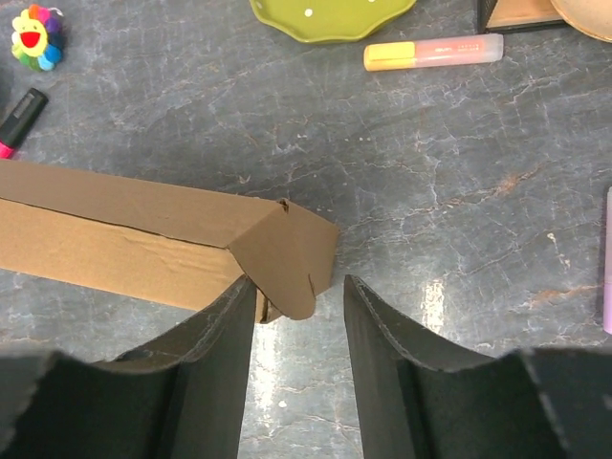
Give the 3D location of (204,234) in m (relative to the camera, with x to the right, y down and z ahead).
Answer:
(-0.044, 0.002, 0.166)

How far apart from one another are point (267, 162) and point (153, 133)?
0.446ft

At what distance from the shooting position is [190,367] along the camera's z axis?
2.58 inches

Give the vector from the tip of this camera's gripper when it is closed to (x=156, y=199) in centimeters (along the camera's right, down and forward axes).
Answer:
(-7.7, -3.7, 5.0)

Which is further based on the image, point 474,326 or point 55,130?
point 55,130

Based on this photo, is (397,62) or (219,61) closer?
(397,62)

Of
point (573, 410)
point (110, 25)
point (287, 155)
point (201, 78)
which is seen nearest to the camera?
point (573, 410)

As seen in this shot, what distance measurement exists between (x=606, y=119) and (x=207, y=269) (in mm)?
344

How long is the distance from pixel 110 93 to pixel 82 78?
0.142 ft

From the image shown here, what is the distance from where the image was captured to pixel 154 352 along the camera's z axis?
76 millimetres

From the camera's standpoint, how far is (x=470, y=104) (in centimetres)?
33.2

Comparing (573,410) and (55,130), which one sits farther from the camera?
(55,130)

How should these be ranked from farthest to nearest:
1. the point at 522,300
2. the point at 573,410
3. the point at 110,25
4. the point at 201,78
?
the point at 110,25 → the point at 201,78 → the point at 522,300 → the point at 573,410

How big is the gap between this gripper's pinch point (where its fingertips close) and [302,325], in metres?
0.225

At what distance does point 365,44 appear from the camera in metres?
0.355

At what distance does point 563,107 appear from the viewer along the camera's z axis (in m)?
0.315

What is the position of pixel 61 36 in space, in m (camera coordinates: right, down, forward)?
(-0.284, -0.227, 0.433)

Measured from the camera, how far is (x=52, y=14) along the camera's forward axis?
424 millimetres

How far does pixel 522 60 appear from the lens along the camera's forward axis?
1.061ft

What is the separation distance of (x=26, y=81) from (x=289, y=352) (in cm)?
44.6

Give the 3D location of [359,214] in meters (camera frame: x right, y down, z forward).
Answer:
(0.052, -0.015, 0.353)

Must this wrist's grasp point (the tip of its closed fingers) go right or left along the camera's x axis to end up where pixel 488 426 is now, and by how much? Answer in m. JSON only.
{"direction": "right", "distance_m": 0.022}

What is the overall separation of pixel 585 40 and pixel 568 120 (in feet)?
0.222

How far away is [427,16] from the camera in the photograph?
1.124ft

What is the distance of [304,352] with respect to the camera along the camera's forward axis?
14.22 inches

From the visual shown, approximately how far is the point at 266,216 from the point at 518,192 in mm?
250

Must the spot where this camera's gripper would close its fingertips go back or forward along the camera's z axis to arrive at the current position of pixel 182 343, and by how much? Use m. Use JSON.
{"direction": "back", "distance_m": 0.067}
